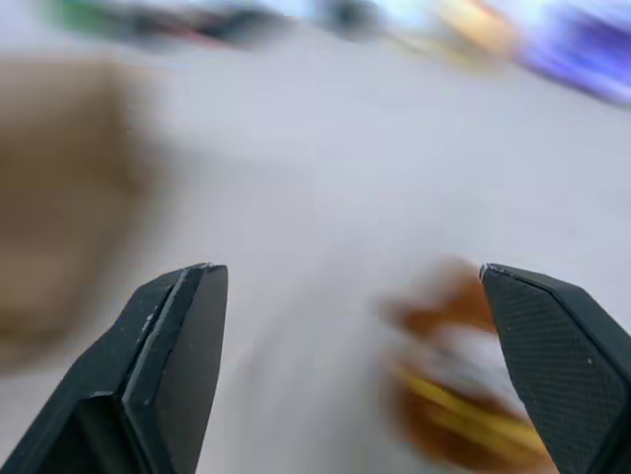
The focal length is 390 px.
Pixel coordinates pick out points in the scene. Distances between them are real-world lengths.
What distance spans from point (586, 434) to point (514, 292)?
0.104 ft

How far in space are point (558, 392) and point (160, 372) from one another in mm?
71

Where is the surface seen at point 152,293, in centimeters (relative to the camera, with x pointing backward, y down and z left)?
(-7.4, 1.1, 3.0)

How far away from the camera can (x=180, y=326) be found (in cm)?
6.7

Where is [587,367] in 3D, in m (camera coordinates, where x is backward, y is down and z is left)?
(-0.064, 0.022, -0.046)

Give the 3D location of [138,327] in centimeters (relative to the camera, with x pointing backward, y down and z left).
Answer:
(-6.6, 1.5, 2.9)

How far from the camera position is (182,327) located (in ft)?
0.220

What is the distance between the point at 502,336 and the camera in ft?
0.314

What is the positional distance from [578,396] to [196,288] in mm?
71

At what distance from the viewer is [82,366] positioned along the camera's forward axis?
6.0cm

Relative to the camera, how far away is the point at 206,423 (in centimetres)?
7.7

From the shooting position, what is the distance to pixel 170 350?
0.206 ft

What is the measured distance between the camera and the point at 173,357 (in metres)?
0.063

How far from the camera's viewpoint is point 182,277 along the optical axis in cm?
8.0

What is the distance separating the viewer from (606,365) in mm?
60

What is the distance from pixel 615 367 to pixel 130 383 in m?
0.074

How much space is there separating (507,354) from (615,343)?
1.22 inches
